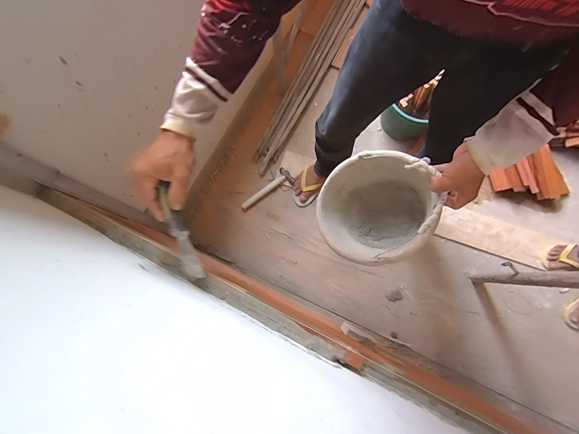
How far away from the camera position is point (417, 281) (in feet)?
3.610

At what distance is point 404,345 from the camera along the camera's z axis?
3.407ft

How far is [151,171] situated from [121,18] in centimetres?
43.0

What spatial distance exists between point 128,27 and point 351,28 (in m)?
1.148

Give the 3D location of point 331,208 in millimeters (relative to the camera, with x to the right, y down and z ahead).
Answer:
(103, -22, 674)

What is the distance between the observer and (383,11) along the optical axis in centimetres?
49.2

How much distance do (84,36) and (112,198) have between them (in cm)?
36.4

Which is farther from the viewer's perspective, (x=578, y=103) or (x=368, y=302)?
(x=368, y=302)

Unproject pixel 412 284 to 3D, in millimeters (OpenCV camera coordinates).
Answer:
(495, 270, 1095)

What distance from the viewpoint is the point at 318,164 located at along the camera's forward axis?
114.5 centimetres

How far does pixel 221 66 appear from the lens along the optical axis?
393 mm

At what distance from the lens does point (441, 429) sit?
0.437 m

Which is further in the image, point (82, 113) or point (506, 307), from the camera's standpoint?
point (506, 307)

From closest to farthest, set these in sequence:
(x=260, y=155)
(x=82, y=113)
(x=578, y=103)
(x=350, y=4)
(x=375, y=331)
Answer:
(x=578, y=103), (x=82, y=113), (x=375, y=331), (x=260, y=155), (x=350, y=4)

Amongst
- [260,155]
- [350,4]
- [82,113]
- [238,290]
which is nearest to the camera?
[238,290]

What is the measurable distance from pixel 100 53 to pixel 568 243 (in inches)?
65.40

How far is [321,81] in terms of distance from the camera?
1.282m

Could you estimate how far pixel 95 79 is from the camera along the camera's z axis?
569 mm

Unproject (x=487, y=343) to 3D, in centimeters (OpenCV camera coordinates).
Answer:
(76.2, 48.7, 104.4)

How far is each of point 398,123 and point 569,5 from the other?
101.1 cm

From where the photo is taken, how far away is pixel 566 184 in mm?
1148

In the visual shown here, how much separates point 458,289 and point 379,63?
0.953 metres
